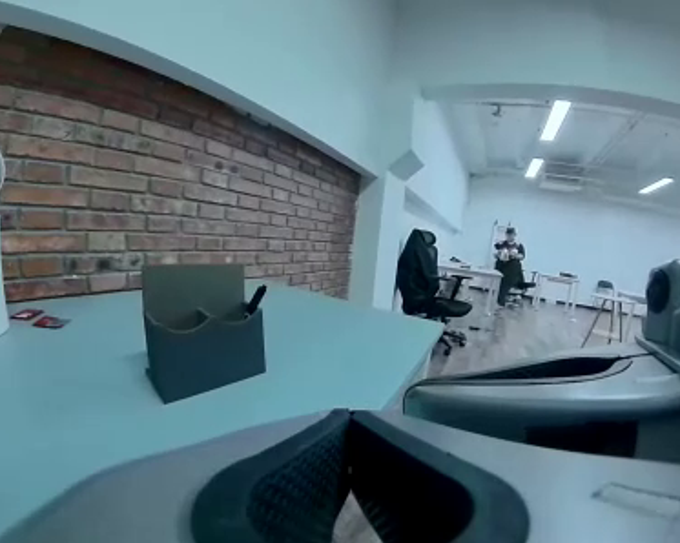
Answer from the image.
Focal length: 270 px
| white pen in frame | No. |
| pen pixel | <256, 301> |
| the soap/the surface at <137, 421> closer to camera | Not found. |
